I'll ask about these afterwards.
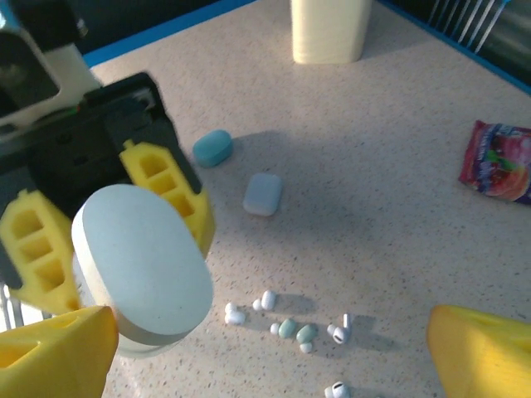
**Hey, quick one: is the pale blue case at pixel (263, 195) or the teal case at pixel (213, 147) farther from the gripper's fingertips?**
teal case

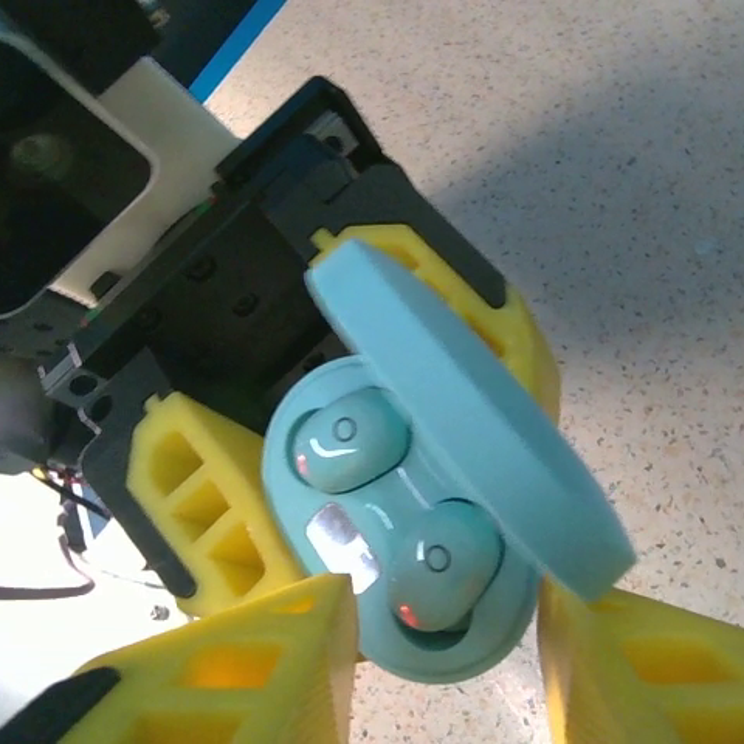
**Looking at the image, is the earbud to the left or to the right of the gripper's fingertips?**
left

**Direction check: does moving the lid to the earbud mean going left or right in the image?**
left

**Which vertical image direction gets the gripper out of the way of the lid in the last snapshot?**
down

